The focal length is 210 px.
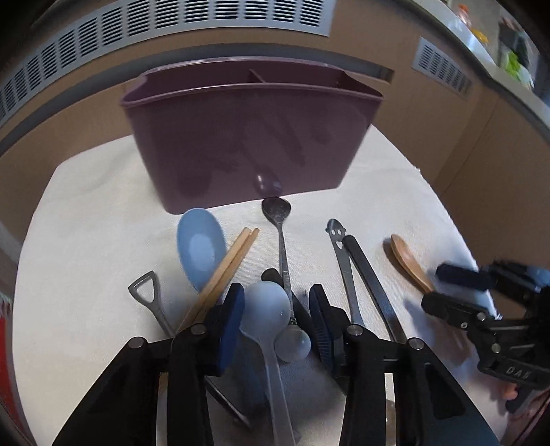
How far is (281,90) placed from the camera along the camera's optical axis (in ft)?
0.352

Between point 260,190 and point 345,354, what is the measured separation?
14.1cm

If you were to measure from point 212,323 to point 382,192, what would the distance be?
0.686ft

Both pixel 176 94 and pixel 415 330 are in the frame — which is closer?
pixel 176 94

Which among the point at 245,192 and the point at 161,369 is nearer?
the point at 161,369

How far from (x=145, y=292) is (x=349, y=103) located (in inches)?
7.66

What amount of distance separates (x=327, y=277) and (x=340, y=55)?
0.327m

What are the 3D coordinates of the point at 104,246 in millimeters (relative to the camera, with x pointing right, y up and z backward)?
(-146, -18, -139)

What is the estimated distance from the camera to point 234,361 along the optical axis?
0.106 meters

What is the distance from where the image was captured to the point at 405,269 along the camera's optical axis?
14.9cm

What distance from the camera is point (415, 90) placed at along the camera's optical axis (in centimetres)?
31.2

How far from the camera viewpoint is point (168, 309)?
0.121 meters

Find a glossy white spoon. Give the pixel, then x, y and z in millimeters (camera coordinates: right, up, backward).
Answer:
(266, 310), at (-5, -49, -113)

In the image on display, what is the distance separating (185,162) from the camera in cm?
13.0

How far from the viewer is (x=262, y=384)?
0.323ft

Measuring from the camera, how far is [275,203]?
185mm

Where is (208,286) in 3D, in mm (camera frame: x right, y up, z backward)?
(-42, -40, -126)

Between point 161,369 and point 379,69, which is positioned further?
point 379,69
